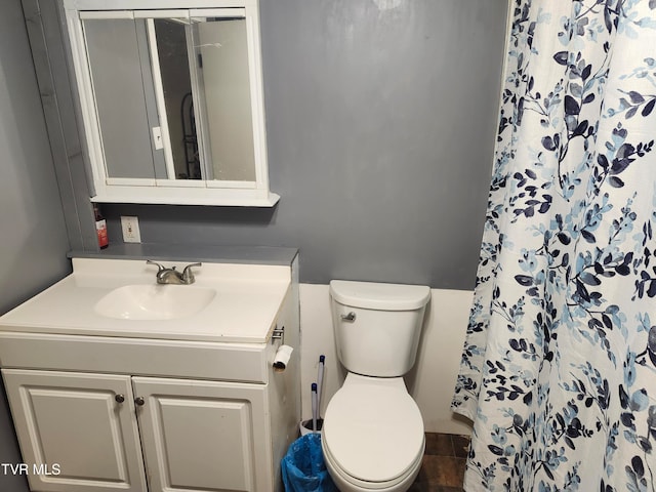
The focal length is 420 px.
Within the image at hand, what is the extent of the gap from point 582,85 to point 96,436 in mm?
1813

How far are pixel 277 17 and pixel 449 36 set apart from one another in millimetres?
659

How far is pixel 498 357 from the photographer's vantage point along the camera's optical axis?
1.31 m

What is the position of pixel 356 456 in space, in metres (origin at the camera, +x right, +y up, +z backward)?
(0.09, -0.69, -1.36)

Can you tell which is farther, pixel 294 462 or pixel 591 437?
pixel 294 462

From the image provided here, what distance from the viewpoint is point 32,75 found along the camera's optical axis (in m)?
1.57

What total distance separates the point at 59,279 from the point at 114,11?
3.57 feet

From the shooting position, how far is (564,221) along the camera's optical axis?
1043 millimetres

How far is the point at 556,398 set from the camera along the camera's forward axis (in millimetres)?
1007

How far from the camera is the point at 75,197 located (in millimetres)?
1734

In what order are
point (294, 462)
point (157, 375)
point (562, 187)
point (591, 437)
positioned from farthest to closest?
point (294, 462) > point (157, 375) > point (562, 187) > point (591, 437)

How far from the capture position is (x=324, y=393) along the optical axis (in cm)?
205

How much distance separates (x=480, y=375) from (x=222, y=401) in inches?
43.2

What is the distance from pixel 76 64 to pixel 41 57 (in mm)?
114

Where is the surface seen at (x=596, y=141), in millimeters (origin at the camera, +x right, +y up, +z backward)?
(534, 207, -829)

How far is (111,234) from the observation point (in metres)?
1.89

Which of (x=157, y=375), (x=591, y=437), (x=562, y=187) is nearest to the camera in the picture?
(x=591, y=437)

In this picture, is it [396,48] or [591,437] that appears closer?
[591,437]

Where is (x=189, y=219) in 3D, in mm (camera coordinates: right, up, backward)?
(-621, 117, -1861)

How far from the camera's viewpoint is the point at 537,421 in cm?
120

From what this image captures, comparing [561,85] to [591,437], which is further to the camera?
[561,85]

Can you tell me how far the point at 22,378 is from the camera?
56.0 inches

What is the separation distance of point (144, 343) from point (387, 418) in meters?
0.89
